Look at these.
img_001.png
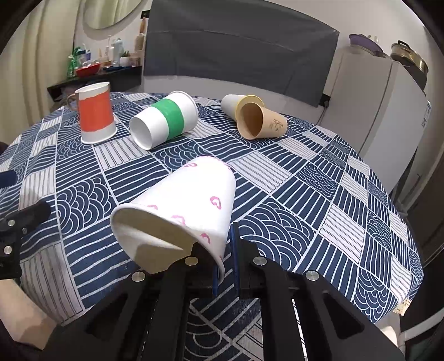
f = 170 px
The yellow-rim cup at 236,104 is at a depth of 323 millimeters.
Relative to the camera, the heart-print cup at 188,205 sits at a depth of 85 millimeters.
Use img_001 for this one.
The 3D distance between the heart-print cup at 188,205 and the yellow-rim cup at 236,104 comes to 294 millimeters.
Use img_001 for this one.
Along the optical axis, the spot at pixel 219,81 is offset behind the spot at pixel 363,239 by 736 millimeters.
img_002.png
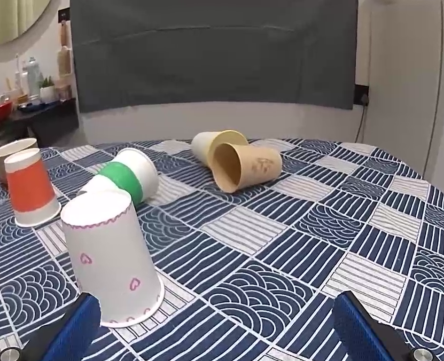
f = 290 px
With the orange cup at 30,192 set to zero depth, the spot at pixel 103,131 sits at 846 millimeters.
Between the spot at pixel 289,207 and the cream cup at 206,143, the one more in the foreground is the spot at pixel 289,207.
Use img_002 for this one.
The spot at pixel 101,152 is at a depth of 579 millimeters.
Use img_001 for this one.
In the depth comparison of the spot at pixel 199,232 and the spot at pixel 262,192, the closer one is the spot at pixel 199,232.
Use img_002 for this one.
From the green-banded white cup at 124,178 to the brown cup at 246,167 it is 156 millimeters.
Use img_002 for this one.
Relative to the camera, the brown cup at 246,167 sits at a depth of 379 millimeters.
